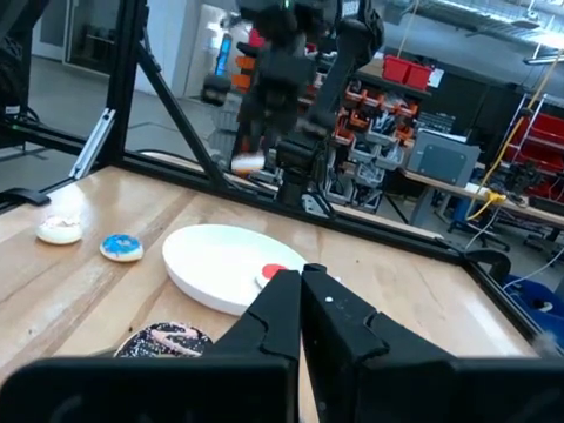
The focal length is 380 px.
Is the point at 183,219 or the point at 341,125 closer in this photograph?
the point at 183,219

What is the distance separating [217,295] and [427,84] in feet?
6.810

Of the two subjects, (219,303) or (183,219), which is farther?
(183,219)

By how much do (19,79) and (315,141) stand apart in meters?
0.580

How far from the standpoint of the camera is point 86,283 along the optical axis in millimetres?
373

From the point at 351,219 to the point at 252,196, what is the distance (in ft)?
0.685

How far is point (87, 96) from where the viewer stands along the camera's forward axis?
12.510 ft

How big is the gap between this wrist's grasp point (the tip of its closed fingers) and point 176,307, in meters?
0.305

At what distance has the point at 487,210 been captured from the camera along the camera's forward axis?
9.178 feet

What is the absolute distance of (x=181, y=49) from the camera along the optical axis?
4595mm

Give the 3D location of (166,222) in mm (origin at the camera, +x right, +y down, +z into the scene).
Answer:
(-171, 17, 553)

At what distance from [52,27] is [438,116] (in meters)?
4.233

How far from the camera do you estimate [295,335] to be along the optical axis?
2.60 inches

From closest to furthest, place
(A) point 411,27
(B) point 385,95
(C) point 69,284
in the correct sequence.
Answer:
(C) point 69,284, (B) point 385,95, (A) point 411,27

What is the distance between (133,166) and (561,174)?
4082mm

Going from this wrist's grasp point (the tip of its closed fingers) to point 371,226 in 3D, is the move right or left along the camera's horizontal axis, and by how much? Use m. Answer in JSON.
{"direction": "right", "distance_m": 0.172}

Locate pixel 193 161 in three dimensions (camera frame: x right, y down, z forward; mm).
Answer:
(-195, -109, 821)

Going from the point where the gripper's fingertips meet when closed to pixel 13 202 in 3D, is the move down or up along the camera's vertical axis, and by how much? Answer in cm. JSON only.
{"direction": "up", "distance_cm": 3.1}

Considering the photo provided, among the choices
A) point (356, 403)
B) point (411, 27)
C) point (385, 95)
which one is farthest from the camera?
point (411, 27)

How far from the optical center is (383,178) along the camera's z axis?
7.336 ft

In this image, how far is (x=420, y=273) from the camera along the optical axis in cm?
65.4

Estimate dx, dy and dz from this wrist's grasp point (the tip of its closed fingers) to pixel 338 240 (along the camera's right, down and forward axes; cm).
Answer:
(9.6, 3.2, 57.5)

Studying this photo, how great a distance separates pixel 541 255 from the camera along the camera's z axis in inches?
144.75

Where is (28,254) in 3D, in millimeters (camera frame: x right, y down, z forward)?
(-270, 46, 387)

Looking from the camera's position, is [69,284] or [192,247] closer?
[69,284]

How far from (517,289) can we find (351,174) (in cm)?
135.7

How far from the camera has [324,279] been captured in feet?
0.310
